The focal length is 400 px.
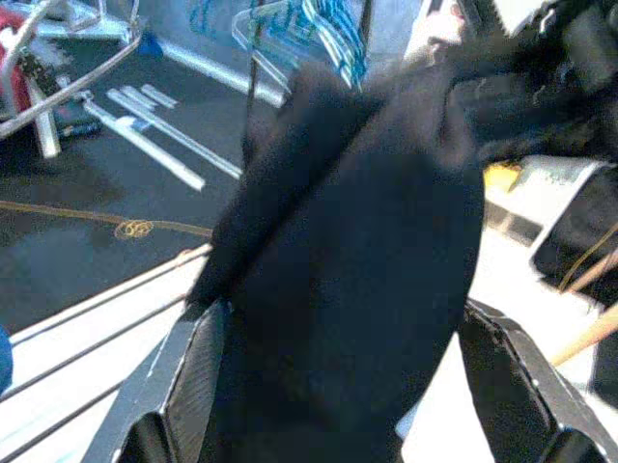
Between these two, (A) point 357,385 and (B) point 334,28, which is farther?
(B) point 334,28

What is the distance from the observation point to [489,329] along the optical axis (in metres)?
0.090

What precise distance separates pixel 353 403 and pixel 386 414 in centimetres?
1.2

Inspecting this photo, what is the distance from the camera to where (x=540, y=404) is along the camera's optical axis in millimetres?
70

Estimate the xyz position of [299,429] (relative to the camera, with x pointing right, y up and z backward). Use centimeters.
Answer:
(-0.3, -5.0, -9.9)

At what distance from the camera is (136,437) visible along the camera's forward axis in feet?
0.211

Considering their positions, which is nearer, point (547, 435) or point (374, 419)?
point (547, 435)

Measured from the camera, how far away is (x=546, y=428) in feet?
0.223

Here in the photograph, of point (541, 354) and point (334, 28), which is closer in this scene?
point (541, 354)

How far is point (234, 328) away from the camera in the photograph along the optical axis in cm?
9.7

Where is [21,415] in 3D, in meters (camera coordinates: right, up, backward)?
(-0.601, -0.377, -0.813)

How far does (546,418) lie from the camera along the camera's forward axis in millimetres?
68

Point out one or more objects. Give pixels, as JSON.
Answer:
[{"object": "cloth", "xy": [358, 271]}]

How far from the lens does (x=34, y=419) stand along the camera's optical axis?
0.810 m

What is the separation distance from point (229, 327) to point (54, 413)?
0.963 meters

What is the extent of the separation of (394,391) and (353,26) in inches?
28.30

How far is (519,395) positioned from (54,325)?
1.076 metres

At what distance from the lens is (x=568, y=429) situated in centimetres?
6.5
